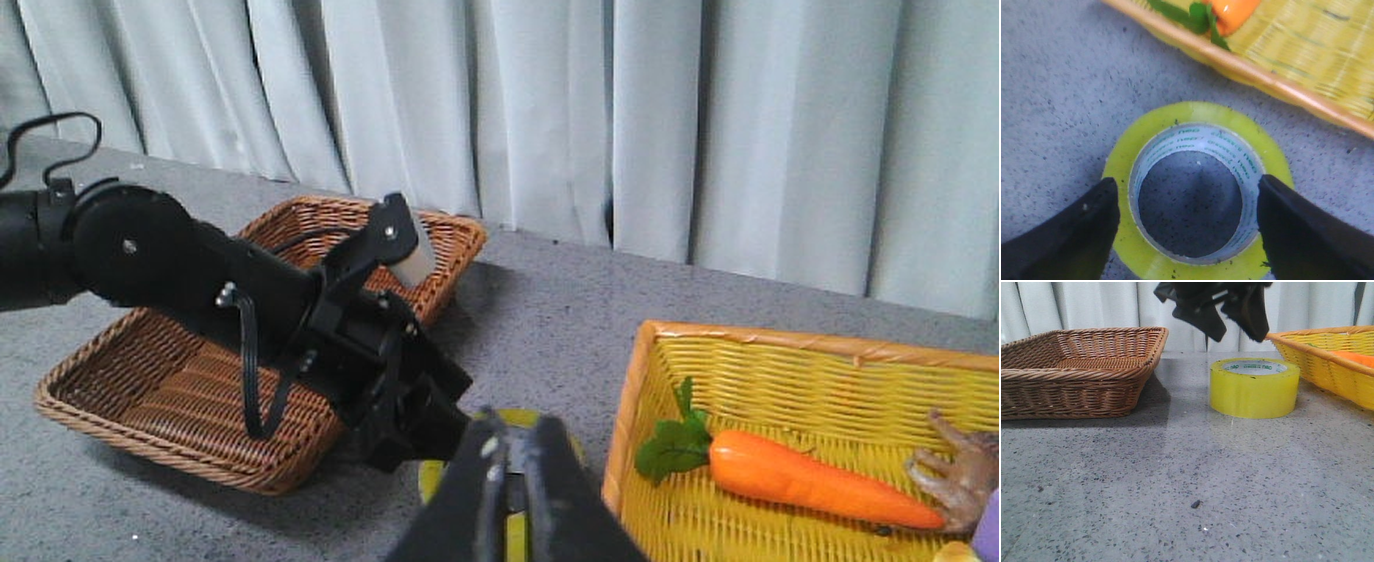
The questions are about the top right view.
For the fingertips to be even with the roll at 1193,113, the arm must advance 6.7 cm.
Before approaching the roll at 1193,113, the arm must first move 0.5 cm right and 1.9 cm up.
